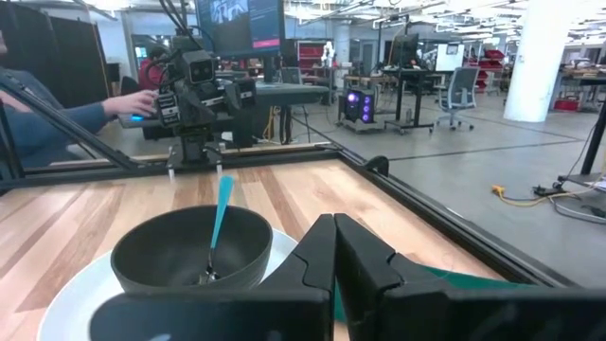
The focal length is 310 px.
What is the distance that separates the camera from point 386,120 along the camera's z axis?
445.7 cm

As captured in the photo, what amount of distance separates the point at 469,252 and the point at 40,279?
54.4cm

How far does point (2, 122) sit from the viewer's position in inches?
23.22

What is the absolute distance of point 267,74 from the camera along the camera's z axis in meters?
1.458

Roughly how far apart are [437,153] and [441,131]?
1105 mm

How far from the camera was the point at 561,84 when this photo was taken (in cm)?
462.3

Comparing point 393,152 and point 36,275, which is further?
point 393,152

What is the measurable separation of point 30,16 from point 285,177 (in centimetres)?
360.6

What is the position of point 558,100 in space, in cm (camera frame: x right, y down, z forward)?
(391.4, -109.3, 466.6)

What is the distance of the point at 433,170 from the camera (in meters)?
3.047

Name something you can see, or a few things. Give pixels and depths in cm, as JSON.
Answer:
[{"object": "teal-handled spoon", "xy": [220, 213], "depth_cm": 35.4}]

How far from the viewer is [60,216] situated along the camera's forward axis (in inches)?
20.09

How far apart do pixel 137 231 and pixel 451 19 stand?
5.385 m

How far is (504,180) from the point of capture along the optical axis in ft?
9.241

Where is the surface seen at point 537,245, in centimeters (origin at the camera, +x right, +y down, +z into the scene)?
(143.0, 45.2, 185.7)

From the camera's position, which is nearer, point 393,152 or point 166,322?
point 166,322

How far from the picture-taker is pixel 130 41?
151.87 inches

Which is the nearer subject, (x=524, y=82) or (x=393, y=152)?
(x=393, y=152)
